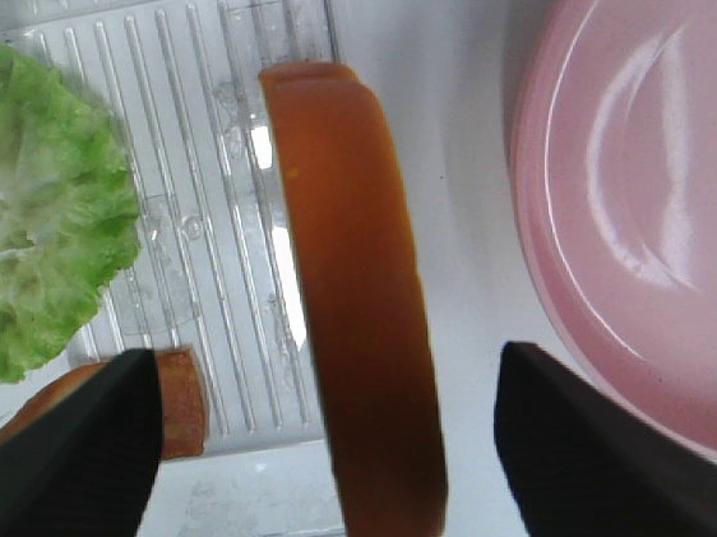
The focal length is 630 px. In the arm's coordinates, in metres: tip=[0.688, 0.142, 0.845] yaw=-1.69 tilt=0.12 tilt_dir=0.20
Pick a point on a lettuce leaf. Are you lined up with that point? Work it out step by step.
Lettuce leaf: at (28, 204)
Going straight down, the gripper lands at: (325, 390)
Gap right in the picture ≈ -0.106 m
Gap up in the picture ≈ 0.010 m
Picture right, in the arm's axes = (cos(yaw), sin(yaw)) = (cos(-1.69), sin(-1.69)) = (-0.119, -0.993)
Picture up, in the arm's axes = (-sin(yaw), cos(yaw)) = (0.993, -0.119)
Move = gap right · picture right + gap up · picture up = -0.106 · (-0.119, -0.993) + 0.010 · (0.993, -0.119) = (0.023, 0.104) m
Goal = tip + move = (0.688, 0.142) + (0.023, 0.104) = (0.711, 0.246) m
Length of the move = √(0.023² + 0.104²) = 0.107 m
Lined up (within 0.02 m)? 0.107 ≥ 0.02, so no
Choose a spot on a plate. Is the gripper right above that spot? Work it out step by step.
Plate: at (624, 144)
Going straight down, the gripper lands at: (325, 390)
Gap right in the picture ≈ 0.097 m
Gap up in the picture ≈ 0.036 m
Picture right, in the arm's axes = (cos(yaw), sin(yaw)) = (cos(-1.69), sin(-1.69)) = (-0.119, -0.993)
Picture up, in the arm's axes = (-sin(yaw), cos(yaw)) = (0.993, -0.119)
Move = gap right · picture right + gap up · picture up = 0.097 · (-0.119, -0.993) + 0.036 · (0.993, -0.119) = (0.024, -0.101) m
Goal = tip + move = (0.688, 0.142) + (0.024, -0.101) = (0.712, 0.041) m
Length of the move = √(0.024² + (-0.101)²) = 0.104 m
Lined up (within 0.02 m)? 0.104 ≥ 0.02, so no
